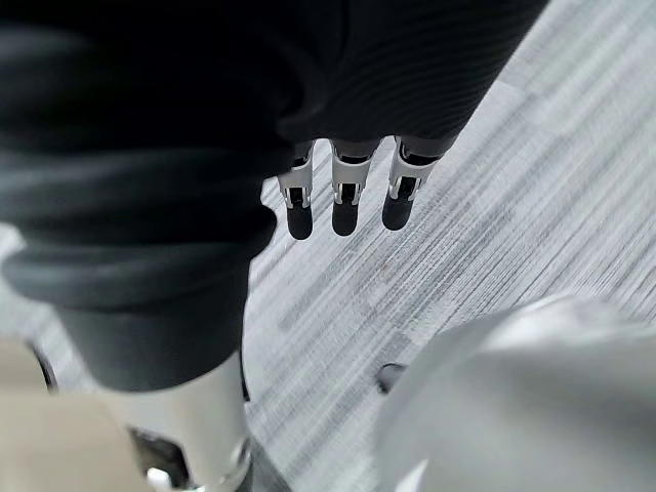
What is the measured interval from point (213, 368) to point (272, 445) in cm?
58.0

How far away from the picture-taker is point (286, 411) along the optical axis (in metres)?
0.559

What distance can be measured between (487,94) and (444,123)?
0.670 metres

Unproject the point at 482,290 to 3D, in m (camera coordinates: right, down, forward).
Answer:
(0.270, 0.052, 0.511)

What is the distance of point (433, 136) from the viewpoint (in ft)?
0.268

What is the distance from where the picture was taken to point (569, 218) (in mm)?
500

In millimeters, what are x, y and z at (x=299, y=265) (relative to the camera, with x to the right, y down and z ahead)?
(-39, 14, 630)

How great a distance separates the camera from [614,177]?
0.494m

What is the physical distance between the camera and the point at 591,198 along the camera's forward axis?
1.633 ft

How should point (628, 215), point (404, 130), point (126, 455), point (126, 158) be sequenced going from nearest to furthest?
point (126, 158)
point (404, 130)
point (126, 455)
point (628, 215)

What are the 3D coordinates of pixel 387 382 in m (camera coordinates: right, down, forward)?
(0.115, 0.205, 0.513)

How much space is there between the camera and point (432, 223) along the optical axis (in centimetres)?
56.7

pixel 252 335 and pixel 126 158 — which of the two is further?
pixel 252 335

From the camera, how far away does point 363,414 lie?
20.28 inches

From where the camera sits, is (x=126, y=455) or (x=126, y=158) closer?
(x=126, y=158)

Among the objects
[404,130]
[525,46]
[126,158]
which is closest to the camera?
[126,158]

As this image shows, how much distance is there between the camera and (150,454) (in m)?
0.076

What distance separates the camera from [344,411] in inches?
20.70

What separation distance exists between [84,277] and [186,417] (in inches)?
1.64

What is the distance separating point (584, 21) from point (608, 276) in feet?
1.657

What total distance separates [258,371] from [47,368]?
0.619 metres

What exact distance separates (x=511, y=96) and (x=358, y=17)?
0.704 m

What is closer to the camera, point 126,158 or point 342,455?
point 126,158
